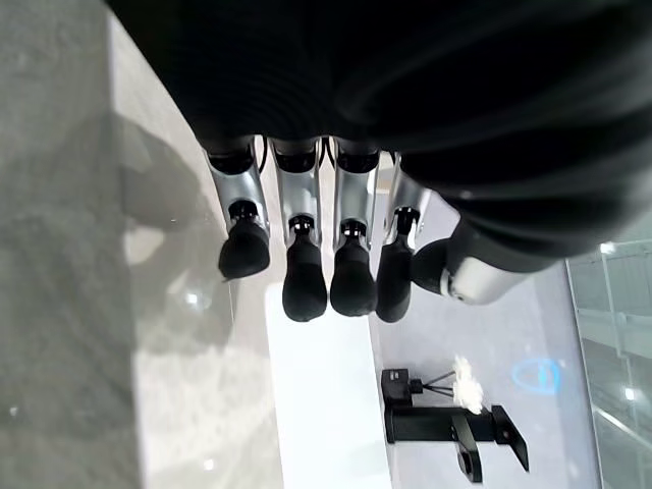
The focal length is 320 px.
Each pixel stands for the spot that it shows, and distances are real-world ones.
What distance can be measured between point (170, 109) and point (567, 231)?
0.447ft

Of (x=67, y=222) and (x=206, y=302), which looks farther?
(x=206, y=302)

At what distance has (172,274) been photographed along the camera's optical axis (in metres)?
0.12

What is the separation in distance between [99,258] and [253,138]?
5.9cm

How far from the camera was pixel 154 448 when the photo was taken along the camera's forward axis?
0.10 meters

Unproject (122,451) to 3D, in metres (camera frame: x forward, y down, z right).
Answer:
(0.093, 0.055, -0.061)

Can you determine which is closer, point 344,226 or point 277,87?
point 277,87

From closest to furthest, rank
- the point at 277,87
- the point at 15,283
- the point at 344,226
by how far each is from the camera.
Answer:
1. the point at 277,87
2. the point at 15,283
3. the point at 344,226

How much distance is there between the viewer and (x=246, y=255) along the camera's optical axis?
0.11 m

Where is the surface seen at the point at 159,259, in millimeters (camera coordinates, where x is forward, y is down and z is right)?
(112, -1, -61)

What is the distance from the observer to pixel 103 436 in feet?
0.30

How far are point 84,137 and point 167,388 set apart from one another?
0.09 metres

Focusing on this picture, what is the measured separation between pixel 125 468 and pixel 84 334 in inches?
1.59

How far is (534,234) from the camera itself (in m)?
0.07

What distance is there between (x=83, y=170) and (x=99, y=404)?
2.74 inches

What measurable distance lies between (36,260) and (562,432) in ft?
2.32

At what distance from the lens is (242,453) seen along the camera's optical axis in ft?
0.47

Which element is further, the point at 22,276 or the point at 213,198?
the point at 213,198

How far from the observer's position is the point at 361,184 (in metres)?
0.12

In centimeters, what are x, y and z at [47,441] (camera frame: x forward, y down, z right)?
(8.6, 4.8, -7.8)

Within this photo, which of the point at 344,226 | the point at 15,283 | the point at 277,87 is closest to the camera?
the point at 277,87

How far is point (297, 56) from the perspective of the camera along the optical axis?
0.06m

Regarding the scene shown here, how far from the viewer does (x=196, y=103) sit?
78mm
